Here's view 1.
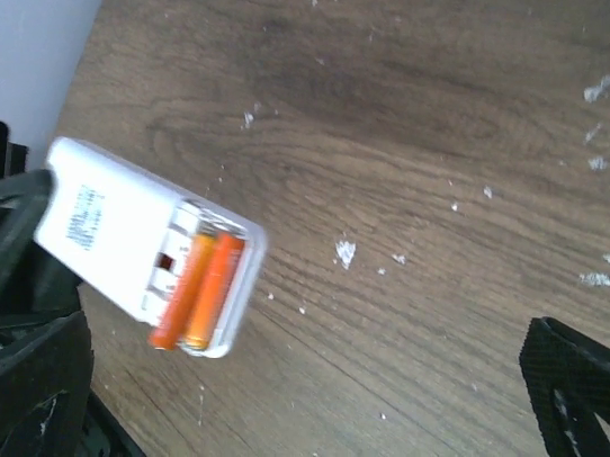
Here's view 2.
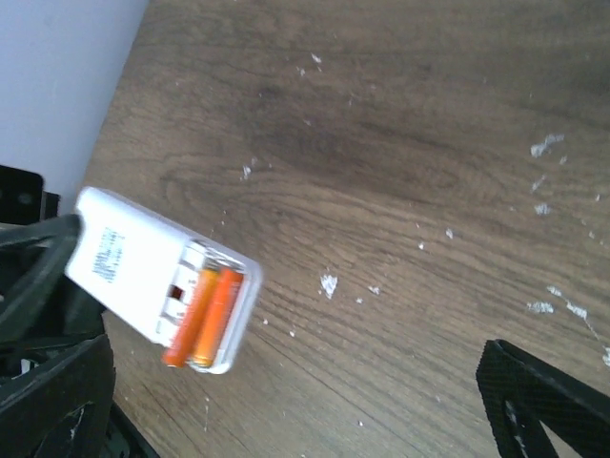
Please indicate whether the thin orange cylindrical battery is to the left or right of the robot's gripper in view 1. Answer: left
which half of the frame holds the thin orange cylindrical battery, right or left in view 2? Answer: left
